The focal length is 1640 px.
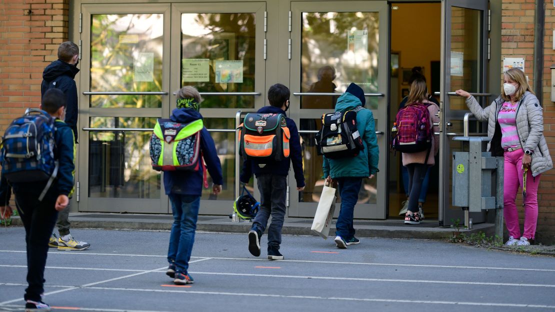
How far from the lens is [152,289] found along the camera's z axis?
43.6 feet

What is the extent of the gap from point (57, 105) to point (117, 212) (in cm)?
1171

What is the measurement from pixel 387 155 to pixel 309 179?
1155 mm

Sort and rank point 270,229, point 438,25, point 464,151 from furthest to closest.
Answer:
point 438,25, point 464,151, point 270,229

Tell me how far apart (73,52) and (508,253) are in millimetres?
5290

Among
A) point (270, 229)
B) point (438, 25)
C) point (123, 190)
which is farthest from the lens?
point (438, 25)

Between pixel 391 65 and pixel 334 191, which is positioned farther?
pixel 391 65

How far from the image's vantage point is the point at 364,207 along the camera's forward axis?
22125 mm

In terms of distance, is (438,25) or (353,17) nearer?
(353,17)

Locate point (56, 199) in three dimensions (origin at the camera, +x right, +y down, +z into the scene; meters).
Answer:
(-1.56, 0.31, 11.58)

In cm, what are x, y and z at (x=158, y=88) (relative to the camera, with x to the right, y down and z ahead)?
(-169, -96, 2330)

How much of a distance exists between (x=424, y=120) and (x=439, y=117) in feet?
1.17

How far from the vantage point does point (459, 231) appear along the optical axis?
19.8m

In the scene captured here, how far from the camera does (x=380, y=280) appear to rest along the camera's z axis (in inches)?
566

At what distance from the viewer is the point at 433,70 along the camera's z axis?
3416cm

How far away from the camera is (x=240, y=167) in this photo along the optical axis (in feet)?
72.1

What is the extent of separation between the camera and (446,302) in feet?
40.7

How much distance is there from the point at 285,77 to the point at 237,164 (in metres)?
1.65

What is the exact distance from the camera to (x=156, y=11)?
2320 cm

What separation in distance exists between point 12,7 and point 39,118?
12.7 metres

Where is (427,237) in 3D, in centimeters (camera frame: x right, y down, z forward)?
(184, 100, 2006)

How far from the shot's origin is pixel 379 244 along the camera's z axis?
1922cm

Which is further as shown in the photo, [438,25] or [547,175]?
[438,25]
